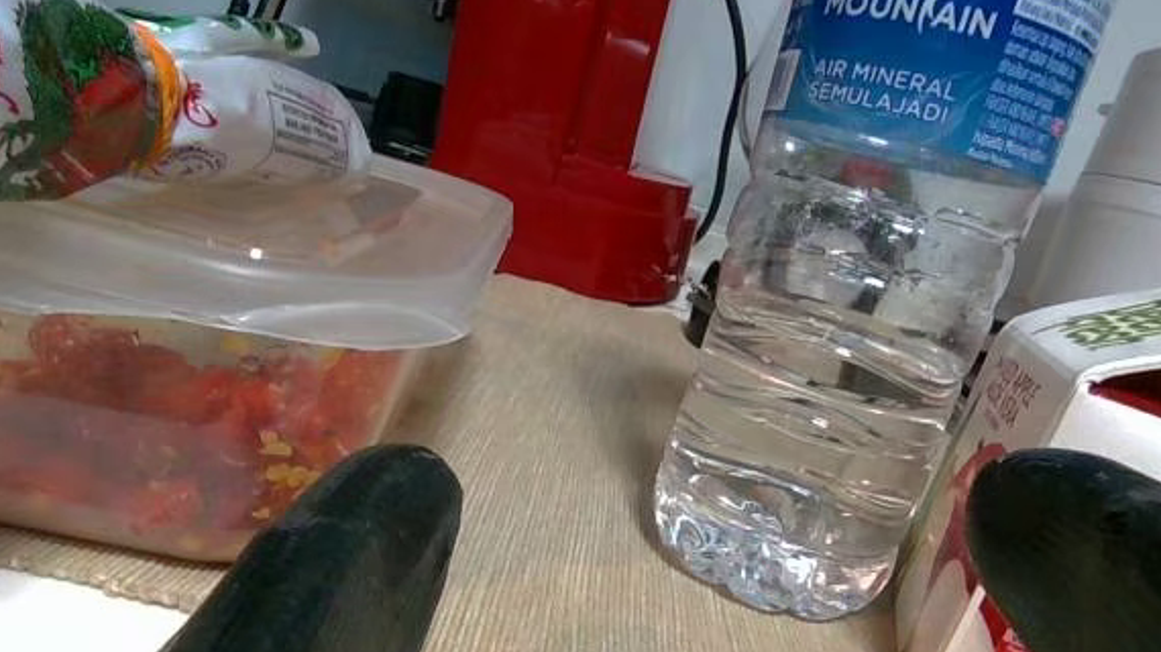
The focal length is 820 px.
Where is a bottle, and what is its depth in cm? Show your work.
Position in the image: (889, 288)
Edge pixels: (736, 207), (998, 295)
Size in the image = √((998 − 736)² + (295 − 207)²) = 276 px
Physical size ≈ 5.5 cm
Distance = focal length × physical size ÷ size in the image = 820 × 5.5 ÷ 276 = 16.3 cm
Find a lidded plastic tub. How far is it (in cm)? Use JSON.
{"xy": [198, 351], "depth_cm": 11.3}
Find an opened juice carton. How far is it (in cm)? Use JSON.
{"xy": [974, 640], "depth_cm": 14.2}
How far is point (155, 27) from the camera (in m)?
0.131
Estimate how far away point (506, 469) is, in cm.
20.4
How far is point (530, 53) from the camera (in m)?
0.395
